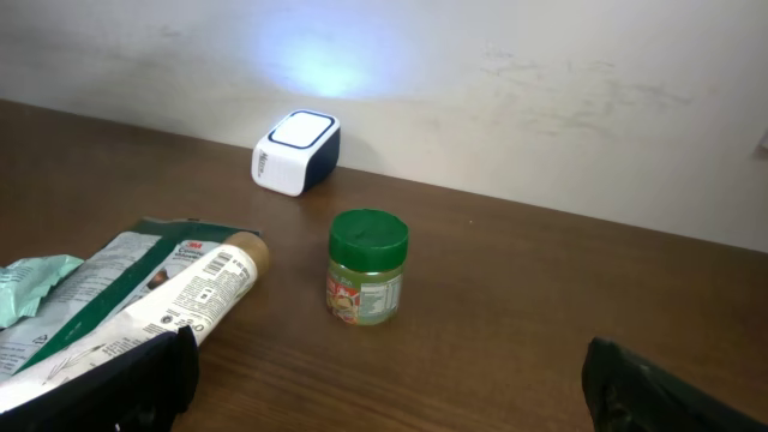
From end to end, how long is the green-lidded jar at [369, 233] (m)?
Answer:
The longest measurement of the green-lidded jar at [369, 233] is around 0.099 m.
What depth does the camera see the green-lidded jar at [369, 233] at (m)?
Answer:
The green-lidded jar at [369, 233] has a depth from the camera of 0.317 m.
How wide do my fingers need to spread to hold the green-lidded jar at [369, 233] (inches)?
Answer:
The width across the green-lidded jar at [369, 233] works out to 2.3 in.
